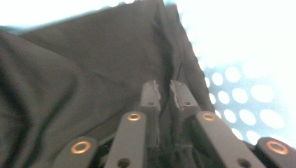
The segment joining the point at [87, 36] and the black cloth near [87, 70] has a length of 0.027 m.
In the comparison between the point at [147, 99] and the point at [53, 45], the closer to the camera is the point at [147, 99].
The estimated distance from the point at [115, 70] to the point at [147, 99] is 0.052 m.
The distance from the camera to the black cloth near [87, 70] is 0.119 m.
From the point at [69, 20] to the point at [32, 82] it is 0.053 m.
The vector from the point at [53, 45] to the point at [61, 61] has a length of 0.013 m.
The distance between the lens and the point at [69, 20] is 0.116 m.
